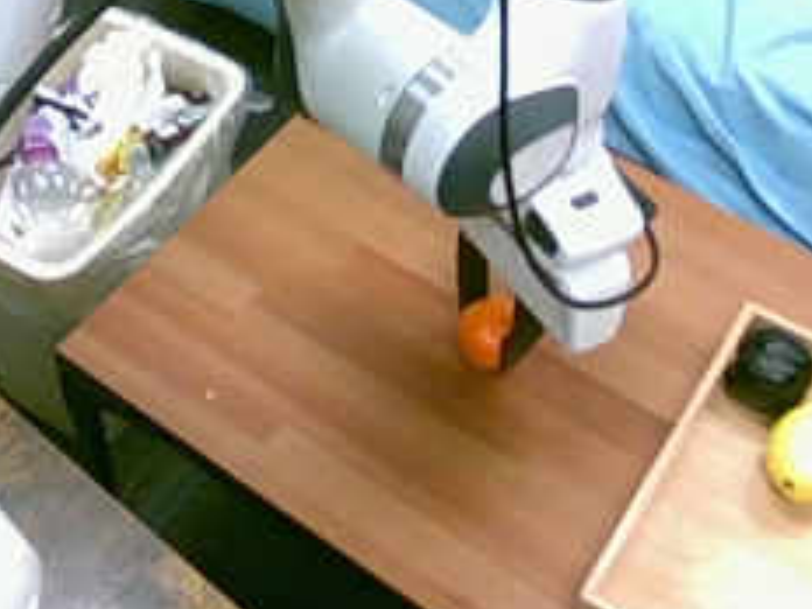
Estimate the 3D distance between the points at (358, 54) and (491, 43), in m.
0.08
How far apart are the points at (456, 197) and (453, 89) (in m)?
0.06
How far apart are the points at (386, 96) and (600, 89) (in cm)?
14.1
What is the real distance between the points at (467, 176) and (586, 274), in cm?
15.3
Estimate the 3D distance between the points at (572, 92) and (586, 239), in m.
0.11
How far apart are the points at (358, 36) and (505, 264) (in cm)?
23.6
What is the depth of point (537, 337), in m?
1.01
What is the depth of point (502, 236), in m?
0.97
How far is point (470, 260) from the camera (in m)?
1.04
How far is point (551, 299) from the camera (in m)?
0.93
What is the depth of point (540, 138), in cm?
79.6
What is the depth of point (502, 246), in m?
0.98
